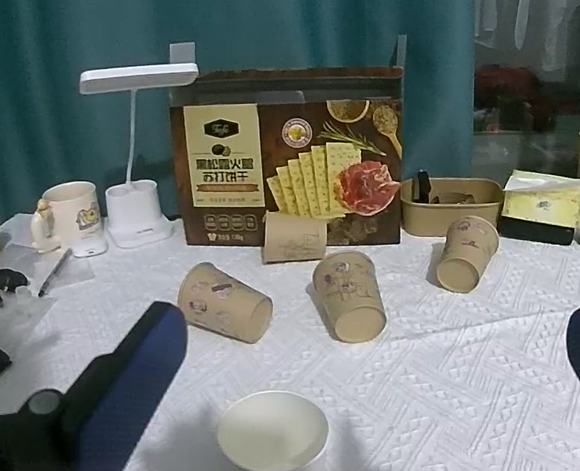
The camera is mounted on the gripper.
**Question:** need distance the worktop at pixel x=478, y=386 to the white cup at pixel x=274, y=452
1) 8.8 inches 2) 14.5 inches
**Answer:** 1

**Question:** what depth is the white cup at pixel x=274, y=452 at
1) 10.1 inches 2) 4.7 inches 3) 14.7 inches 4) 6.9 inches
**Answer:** 1

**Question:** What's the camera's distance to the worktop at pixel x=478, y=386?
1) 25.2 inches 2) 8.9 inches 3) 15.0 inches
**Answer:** 3

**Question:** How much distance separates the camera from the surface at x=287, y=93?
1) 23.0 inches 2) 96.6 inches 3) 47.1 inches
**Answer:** 1

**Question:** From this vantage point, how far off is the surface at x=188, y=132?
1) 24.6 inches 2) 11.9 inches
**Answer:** 1

